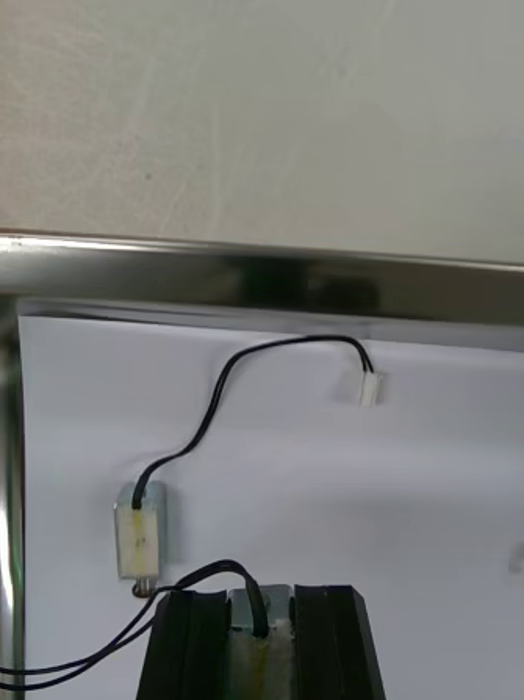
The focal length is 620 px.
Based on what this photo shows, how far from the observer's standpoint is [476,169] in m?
0.14

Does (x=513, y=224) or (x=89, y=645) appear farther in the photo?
(x=89, y=645)

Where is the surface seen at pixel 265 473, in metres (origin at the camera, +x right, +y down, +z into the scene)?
(0.001, 0.030, 0.154)

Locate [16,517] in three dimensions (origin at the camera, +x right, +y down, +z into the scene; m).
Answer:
(-0.062, 0.042, 0.156)

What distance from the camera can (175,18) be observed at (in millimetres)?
130

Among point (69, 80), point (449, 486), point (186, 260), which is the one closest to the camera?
point (186, 260)

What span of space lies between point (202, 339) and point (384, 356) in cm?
4.3

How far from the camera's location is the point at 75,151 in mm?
137

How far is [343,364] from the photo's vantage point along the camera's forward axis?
0.482ft

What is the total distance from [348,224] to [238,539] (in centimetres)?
8.3

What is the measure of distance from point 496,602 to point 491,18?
143 mm

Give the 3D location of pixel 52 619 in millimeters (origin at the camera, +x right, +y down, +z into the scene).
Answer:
(-55, 71, 165)

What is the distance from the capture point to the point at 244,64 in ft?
0.43

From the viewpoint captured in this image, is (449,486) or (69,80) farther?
(449,486)

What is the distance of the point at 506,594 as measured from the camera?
0.16 metres

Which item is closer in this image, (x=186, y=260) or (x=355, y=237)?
(x=186, y=260)

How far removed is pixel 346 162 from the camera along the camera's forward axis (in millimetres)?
138

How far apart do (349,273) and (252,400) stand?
48 millimetres

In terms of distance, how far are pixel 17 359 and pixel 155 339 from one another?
0.03m

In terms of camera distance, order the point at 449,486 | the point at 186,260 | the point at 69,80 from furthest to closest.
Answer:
1. the point at 449,486
2. the point at 69,80
3. the point at 186,260

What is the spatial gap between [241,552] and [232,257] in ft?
0.27

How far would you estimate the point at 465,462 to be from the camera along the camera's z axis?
154mm

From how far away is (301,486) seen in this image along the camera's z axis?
0.15 metres
